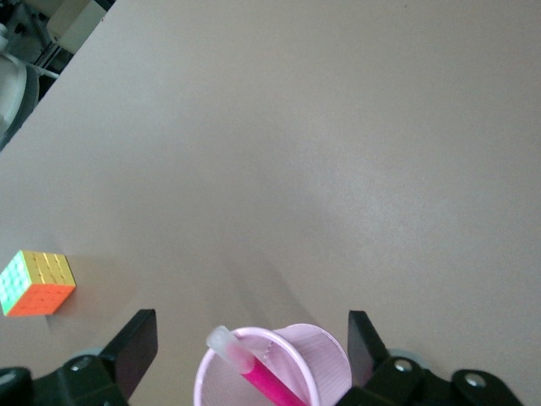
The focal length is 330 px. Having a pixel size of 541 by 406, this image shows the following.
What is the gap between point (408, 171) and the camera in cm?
28.7

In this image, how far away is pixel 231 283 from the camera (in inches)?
13.38

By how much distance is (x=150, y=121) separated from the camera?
0.458m

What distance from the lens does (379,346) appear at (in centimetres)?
11.8

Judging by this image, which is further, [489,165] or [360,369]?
[489,165]

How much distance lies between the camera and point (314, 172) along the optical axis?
0.327m

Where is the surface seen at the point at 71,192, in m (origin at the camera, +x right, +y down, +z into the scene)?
(-0.311, -0.022, 0.502)

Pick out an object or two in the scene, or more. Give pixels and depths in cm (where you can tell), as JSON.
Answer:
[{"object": "pink cup", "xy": [272, 370]}, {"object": "pink marker", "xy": [254, 372], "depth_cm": 22.3}]

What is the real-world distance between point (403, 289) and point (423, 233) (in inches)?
1.92

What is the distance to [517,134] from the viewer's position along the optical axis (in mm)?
256

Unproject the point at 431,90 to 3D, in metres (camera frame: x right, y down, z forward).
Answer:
(0.143, -0.105, 0.294)

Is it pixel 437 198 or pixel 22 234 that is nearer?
pixel 437 198

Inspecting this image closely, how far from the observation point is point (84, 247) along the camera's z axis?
458 mm

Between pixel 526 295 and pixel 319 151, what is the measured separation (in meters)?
0.204

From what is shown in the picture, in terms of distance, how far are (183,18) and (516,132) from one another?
450mm

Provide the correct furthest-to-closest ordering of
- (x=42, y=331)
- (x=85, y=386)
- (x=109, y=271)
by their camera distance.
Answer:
(x=42, y=331)
(x=109, y=271)
(x=85, y=386)

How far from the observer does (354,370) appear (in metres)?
0.137

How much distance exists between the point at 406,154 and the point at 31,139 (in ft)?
2.106
